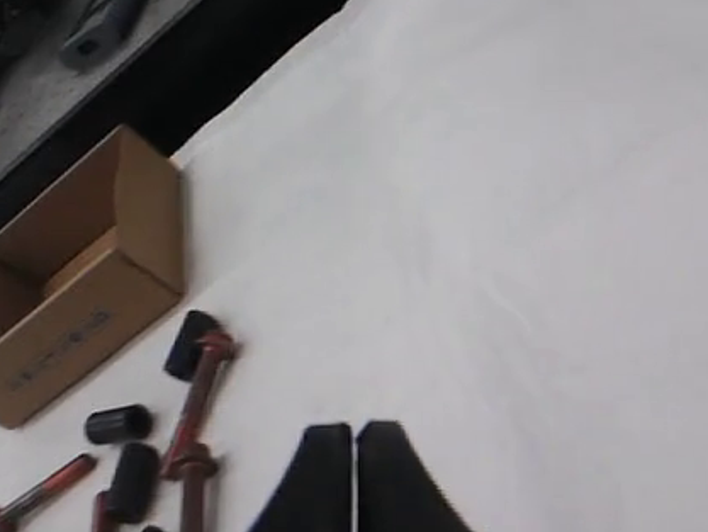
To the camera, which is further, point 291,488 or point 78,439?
point 78,439

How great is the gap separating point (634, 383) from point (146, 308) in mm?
302

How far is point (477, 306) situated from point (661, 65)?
129mm

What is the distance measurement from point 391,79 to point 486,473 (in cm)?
27.8

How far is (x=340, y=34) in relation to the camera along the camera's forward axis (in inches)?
22.68

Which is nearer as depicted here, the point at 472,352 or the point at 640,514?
the point at 640,514

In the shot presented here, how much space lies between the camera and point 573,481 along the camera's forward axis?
258 millimetres

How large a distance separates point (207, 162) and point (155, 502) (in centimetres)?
27.1

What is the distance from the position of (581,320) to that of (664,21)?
0.511ft

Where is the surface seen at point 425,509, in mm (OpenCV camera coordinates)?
(8, 26, 91)

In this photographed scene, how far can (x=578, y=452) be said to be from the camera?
26.3 centimetres

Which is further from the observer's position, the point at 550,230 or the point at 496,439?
the point at 550,230

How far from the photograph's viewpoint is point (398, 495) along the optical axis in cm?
9.4

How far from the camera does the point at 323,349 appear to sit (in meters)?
0.375

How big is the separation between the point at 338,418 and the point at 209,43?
1.371 ft

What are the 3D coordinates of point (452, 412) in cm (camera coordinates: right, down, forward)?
(3.6, 5.3, 30.5)

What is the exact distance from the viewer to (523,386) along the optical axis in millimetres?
292

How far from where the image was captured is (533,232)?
1.103 feet

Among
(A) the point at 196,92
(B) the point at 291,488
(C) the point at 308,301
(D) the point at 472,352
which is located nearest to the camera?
(B) the point at 291,488

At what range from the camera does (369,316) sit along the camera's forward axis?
14.50 inches

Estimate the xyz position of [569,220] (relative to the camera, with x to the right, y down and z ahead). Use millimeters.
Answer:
(85, -18, 328)

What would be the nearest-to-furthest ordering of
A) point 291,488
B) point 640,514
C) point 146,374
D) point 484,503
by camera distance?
point 291,488 < point 640,514 < point 484,503 < point 146,374

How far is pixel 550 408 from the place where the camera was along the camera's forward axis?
0.280m
